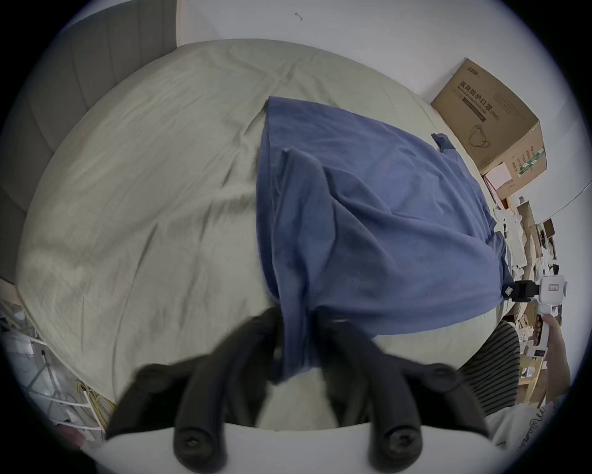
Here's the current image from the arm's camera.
The photo places the spot at pixel column 175, row 174 at a depth of 14 centimeters.
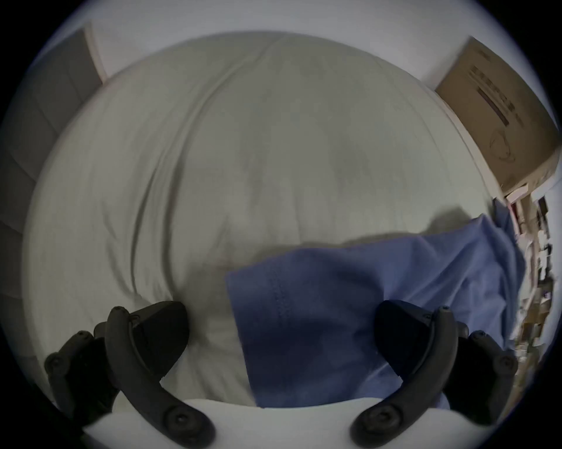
The photo places the spot at pixel column 343, row 138 at a depth of 10 centimeters.
